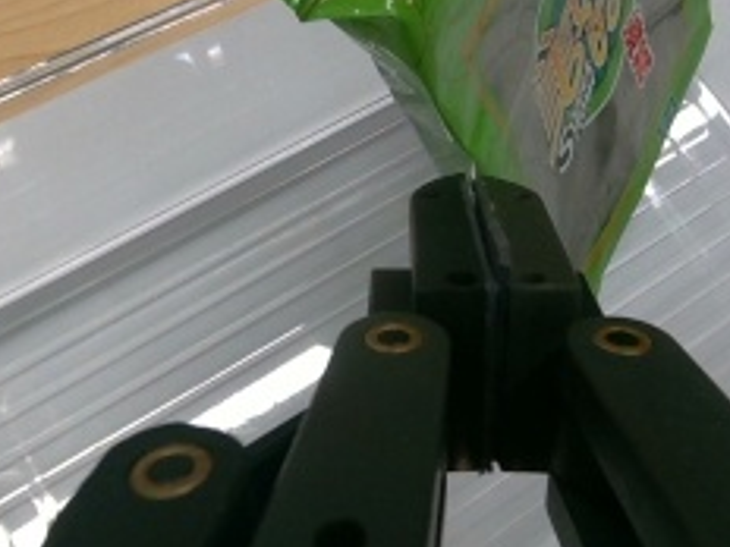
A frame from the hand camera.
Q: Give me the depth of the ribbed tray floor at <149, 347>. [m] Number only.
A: 0.192
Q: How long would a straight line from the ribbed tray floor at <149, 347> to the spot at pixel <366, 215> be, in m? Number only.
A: 0.071
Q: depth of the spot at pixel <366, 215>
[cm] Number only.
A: 20.3
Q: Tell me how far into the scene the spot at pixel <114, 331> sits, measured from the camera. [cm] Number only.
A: 19.4
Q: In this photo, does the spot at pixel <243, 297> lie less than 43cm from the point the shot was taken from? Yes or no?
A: yes
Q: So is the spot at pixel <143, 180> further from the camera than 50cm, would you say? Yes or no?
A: no
